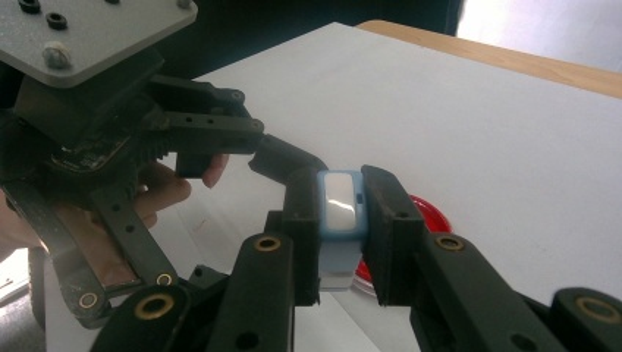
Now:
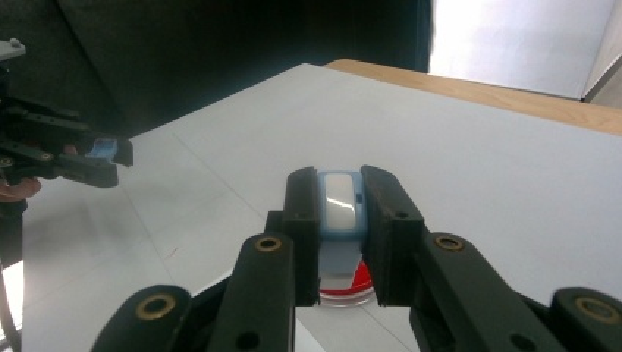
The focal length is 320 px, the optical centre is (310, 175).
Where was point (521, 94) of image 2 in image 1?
[582, 69]
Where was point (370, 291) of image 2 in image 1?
hidden
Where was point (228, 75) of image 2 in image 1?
[244, 33]
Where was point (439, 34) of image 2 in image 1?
[470, 0]
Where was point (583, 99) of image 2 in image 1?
out of view
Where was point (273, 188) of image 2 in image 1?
hidden
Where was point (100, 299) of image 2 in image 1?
hidden
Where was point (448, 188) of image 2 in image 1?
[505, 172]
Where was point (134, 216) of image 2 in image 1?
hidden
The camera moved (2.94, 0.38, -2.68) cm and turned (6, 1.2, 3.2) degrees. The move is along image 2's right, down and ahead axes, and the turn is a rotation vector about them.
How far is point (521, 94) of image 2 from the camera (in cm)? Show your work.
In image 1: (582, 69)
Lens distortion: small
Without the rotation = (582, 69) rotated by (-6, -1.2, -3.2) degrees = (558, 93)
Disparity in x = 558 - 521 = 37 px
Pixels from centre = 558 - 310 = 248 px
Depth = (focal length × move right - pixels from centre × move ahead) / disparity = (320 × 2.94 - 248 × (-2.68)) / 37 = (940.8 - (-664.64)) / 37 = 1605.44 / 37 = 43.4 cm
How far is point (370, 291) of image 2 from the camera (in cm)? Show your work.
In image 1: hidden, so can't triangulate
Depth by eye ≈ 20.9 cm
